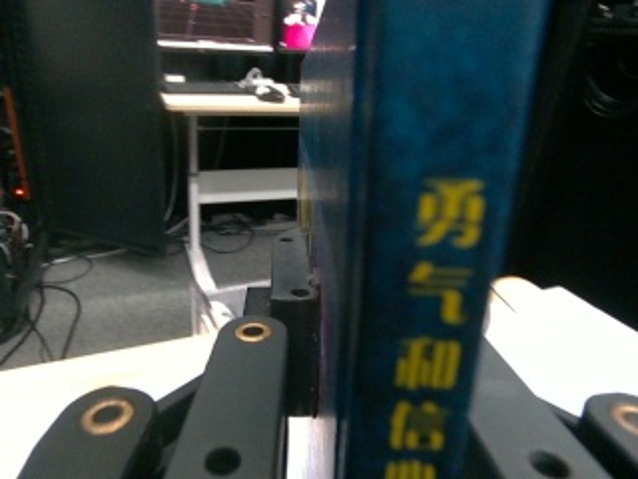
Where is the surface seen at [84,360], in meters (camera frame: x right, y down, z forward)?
(-0.259, 0.133, 0.456)

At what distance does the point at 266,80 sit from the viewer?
1.767 meters

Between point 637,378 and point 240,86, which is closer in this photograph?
point 637,378

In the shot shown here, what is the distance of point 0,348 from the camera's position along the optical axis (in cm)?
131.0

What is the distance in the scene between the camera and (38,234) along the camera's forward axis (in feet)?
5.641

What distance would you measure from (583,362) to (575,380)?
43mm

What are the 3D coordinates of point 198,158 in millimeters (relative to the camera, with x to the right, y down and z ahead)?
(-529, -353, 1855)

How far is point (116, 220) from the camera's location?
1.701 metres

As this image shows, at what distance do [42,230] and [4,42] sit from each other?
0.737 meters

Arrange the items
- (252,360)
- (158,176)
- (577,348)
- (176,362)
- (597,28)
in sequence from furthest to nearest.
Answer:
1. (158,176)
2. (597,28)
3. (577,348)
4. (176,362)
5. (252,360)

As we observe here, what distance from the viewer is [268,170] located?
2004 millimetres

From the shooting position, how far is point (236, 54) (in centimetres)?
180.5

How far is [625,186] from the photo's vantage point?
4.468ft

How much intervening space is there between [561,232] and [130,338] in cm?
152.7

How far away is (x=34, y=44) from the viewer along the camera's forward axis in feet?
4.880

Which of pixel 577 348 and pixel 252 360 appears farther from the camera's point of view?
pixel 577 348

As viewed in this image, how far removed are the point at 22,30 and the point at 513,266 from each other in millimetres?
2008

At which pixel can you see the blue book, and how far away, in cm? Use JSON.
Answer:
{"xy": [439, 248], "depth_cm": 4.6}
